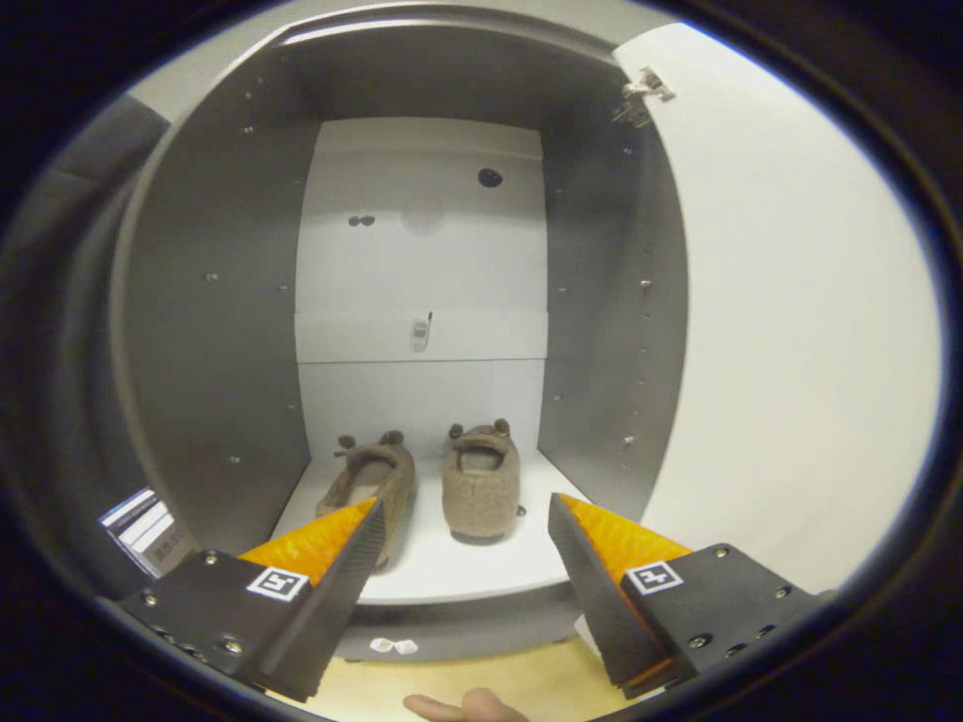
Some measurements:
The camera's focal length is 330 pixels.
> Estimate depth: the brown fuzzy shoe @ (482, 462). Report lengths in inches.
13.5
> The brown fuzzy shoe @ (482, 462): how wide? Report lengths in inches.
2.6
